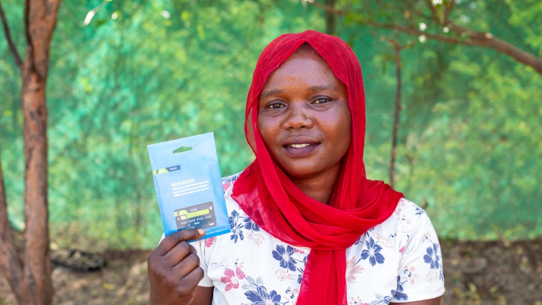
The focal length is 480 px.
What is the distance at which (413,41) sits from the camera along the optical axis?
11.9 ft

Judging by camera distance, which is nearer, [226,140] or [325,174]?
[325,174]

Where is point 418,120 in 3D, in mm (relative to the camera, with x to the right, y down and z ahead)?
(1289, -279, 4152)

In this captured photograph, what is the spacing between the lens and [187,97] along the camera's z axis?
4027mm

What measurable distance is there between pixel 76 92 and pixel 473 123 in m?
3.36

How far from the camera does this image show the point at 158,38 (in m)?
3.97

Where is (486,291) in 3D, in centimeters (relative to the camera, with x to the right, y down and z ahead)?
(178, 114, 392)

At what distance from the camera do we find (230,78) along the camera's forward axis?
4027 mm

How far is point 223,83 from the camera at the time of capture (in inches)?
159

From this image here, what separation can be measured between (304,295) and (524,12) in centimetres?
346

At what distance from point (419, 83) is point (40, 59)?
2.97 m

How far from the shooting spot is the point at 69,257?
404 centimetres

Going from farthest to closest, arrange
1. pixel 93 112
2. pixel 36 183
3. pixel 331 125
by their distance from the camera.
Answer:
pixel 93 112 → pixel 36 183 → pixel 331 125

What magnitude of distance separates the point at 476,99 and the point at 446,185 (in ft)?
2.54

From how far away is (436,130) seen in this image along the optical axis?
411cm

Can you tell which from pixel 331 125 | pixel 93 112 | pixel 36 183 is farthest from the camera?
pixel 93 112

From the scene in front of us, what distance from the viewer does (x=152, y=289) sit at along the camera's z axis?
1.51 m

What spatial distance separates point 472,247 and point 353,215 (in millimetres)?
2969

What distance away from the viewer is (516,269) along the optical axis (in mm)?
4047

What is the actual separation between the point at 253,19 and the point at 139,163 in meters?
1.56

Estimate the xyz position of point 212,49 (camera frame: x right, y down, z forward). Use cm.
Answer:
(-49, -86, 401)

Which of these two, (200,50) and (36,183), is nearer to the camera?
(36,183)

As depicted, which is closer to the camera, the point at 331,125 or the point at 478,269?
the point at 331,125
